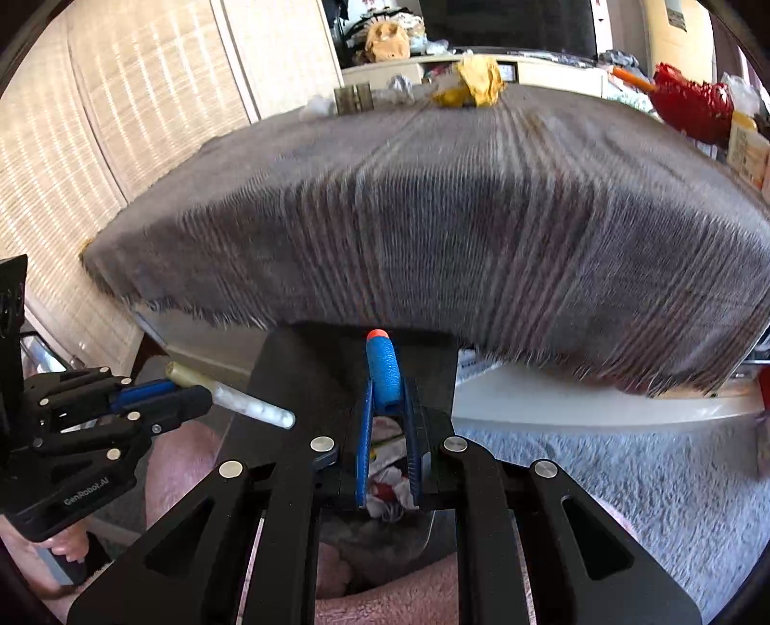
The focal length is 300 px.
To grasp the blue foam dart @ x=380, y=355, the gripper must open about 12 mm.
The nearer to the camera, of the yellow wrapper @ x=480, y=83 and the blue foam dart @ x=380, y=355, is the blue foam dart.
